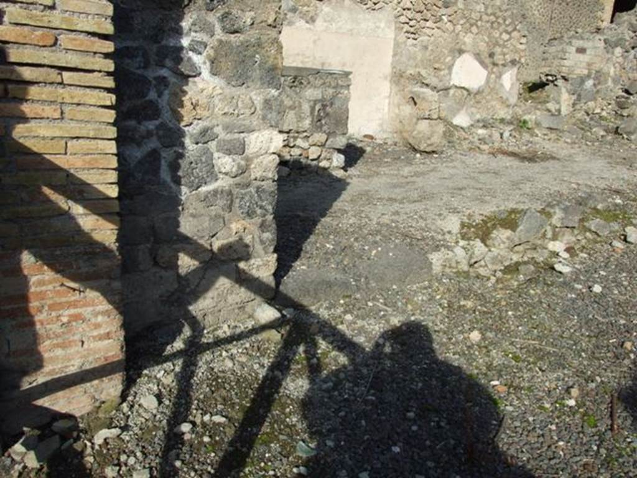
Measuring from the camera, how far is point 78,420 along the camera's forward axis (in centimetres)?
256

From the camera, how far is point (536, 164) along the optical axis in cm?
777

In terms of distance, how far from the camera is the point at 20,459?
7.55ft

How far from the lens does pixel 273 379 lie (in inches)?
116

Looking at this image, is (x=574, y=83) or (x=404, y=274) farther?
(x=574, y=83)

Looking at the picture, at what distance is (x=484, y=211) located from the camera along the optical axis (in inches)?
211

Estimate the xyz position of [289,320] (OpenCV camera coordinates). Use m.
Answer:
(-0.19, 0.54, 3.51)

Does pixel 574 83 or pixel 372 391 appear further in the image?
pixel 574 83

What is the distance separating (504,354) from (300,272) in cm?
150

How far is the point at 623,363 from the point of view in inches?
127

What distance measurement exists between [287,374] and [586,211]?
13.1 feet

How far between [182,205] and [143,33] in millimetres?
923

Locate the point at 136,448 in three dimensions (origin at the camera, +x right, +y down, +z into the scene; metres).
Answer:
(-0.83, 0.96, 2.43)

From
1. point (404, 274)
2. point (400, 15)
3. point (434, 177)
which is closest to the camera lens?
point (404, 274)

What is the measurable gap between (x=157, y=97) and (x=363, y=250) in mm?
2109

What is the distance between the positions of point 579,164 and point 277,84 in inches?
241

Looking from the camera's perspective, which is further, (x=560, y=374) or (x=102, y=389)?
(x=560, y=374)

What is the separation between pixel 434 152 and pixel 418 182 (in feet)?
6.08

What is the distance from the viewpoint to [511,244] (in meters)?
4.66

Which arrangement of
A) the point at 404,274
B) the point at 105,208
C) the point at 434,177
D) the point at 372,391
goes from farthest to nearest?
the point at 434,177
the point at 404,274
the point at 372,391
the point at 105,208

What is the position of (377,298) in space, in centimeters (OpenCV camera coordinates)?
(42, 43, 383)

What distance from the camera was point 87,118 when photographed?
2246mm

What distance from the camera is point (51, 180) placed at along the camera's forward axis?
2.23 meters
